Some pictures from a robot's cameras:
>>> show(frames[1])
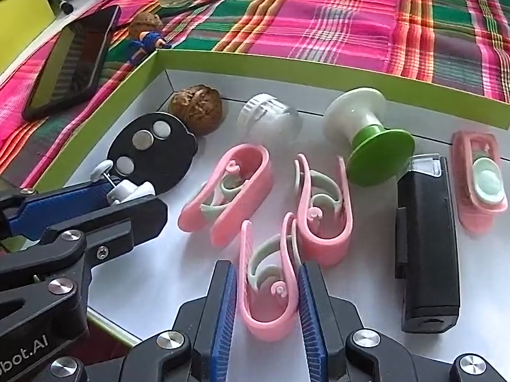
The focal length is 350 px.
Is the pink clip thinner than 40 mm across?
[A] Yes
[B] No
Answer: [A]
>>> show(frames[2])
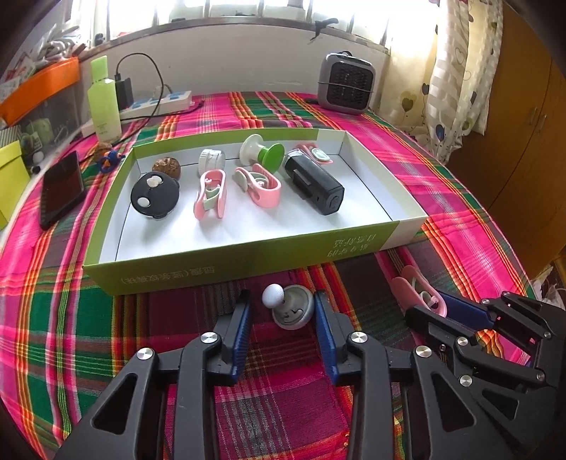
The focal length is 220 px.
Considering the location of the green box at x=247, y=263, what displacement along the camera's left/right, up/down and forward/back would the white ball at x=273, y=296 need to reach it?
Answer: left by 15 mm, up by 16 mm, forward by 11 mm
